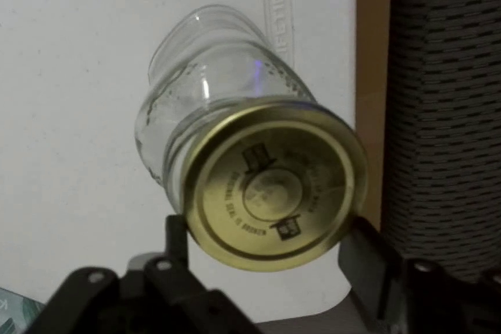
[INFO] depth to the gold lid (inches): 6
